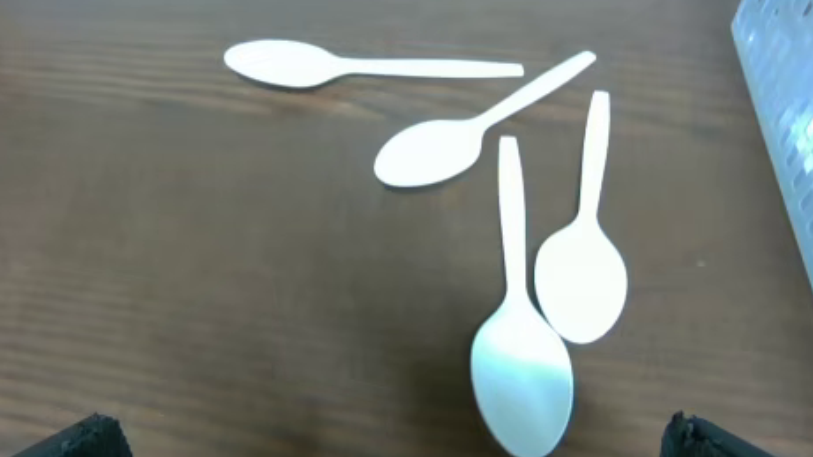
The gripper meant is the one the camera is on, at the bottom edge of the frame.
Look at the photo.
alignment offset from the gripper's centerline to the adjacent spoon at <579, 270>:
3.2 inches right; 1.7 inches down
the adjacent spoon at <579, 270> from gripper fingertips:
6.7 inches
